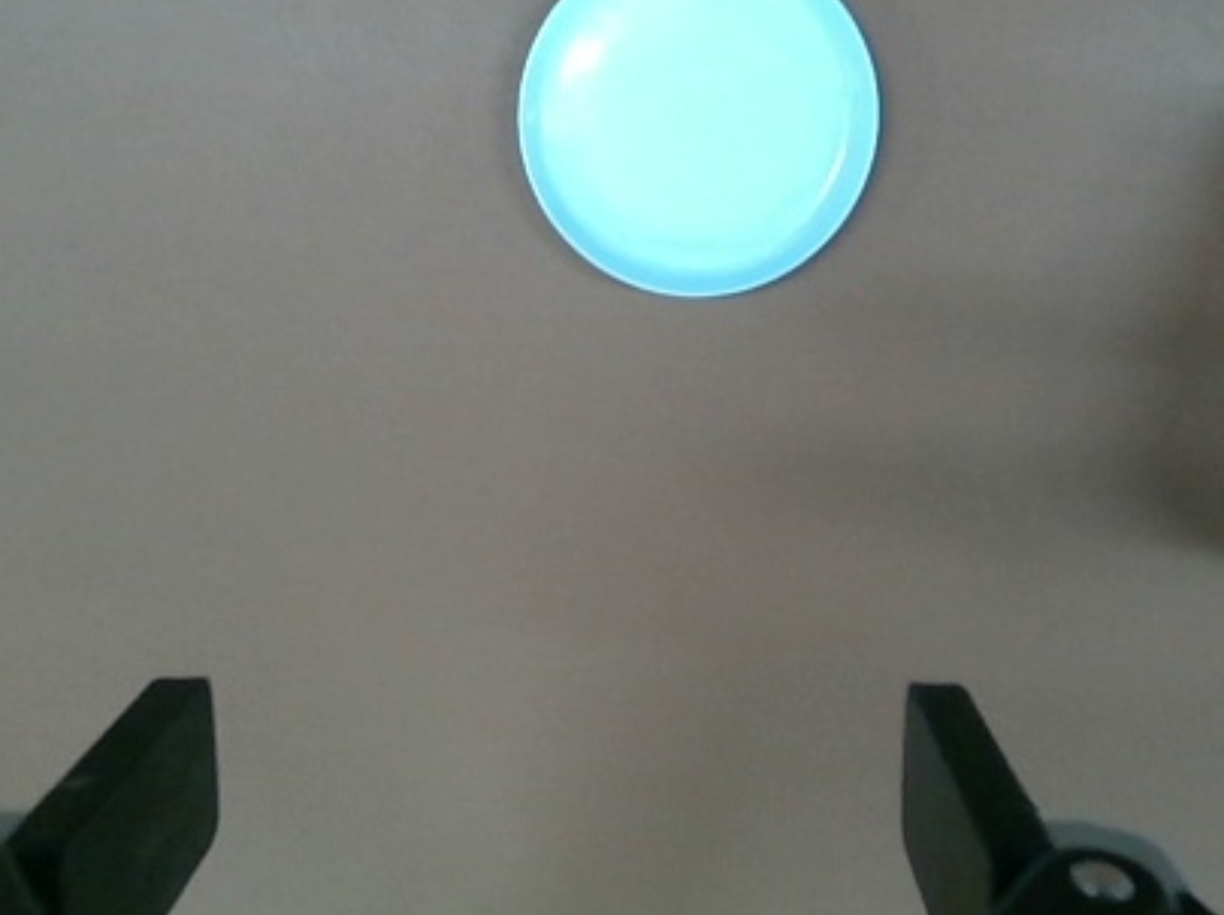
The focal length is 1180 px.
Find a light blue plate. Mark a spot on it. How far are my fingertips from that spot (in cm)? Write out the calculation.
Where the fingertips would meet: at (558, 748), depth ~ 16.4 cm
Light blue plate: at (699, 83), depth ~ 60.9 cm
Ahead = object depth - fingertip depth = 60.9 - 16.4 = 44.5 cm
Right of the fingertips ~ 4.5 cm
Down from the fingertips ~ -17.8 cm
Distance = sqrt(ahead**2 + right**2 + down**2) = sqrt(44.5**2 + 4.5**2 + (-17.8)**2) = 48.1 cm
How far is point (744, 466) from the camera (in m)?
0.648
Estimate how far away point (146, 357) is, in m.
0.652
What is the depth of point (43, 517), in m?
0.669
